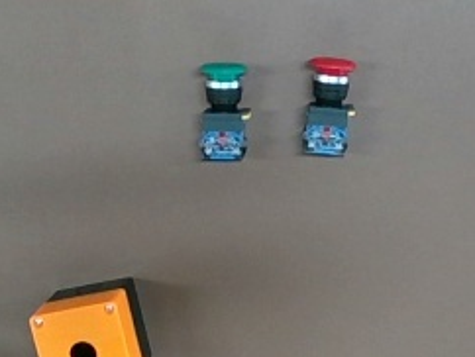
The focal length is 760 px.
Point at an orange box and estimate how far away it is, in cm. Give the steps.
Position in the image: (91, 334)
Endpoints: (37, 355), (144, 330)
Apparent size = √((144 − 37)² + (355 − 330)²) = 110 px
True size ≈ 8.6 cm
Distance = focal length × true size / apparent size = 760 × 8.6 / 110 = 59.4 cm
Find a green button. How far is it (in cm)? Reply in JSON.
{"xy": [224, 71], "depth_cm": 61.3}
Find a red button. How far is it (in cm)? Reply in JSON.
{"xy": [326, 65], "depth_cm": 61.6}
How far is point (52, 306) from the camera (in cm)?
61.8
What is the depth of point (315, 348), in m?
0.674
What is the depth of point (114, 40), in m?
0.634
